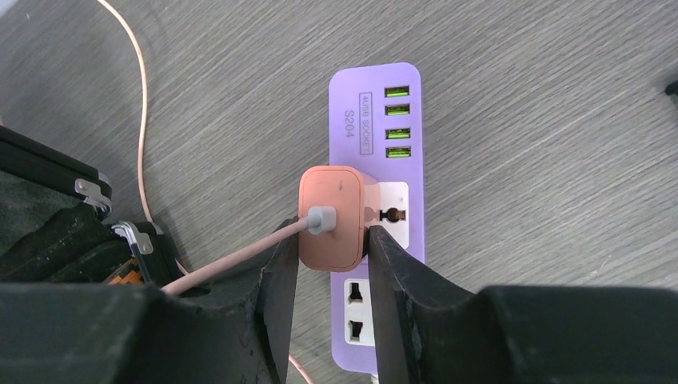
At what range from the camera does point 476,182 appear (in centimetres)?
19.4

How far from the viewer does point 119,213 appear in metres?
0.256

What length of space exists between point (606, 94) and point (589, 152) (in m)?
0.032

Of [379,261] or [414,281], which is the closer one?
[414,281]

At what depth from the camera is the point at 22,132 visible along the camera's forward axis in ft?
0.939

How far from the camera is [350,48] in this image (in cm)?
21.6

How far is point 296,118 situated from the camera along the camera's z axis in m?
0.223

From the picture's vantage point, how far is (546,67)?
0.187 m

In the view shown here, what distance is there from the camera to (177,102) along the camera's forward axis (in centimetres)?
24.8

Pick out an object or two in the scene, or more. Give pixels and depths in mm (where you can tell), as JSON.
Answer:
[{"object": "pink cable", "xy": [224, 268]}, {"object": "pink plug", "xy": [345, 240], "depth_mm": 134}, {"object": "purple power strip", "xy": [376, 160], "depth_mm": 174}]

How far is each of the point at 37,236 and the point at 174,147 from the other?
101 millimetres

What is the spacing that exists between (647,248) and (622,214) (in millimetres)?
20

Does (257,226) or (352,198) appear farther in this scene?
(257,226)

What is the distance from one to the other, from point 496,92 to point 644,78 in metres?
0.070

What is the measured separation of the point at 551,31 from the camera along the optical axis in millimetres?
187

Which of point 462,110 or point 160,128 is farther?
point 160,128

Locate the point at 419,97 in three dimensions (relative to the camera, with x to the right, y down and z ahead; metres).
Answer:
(0.039, -0.048, 0.172)

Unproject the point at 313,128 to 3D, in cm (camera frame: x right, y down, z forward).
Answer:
(-1.8, -4.1, 22.0)
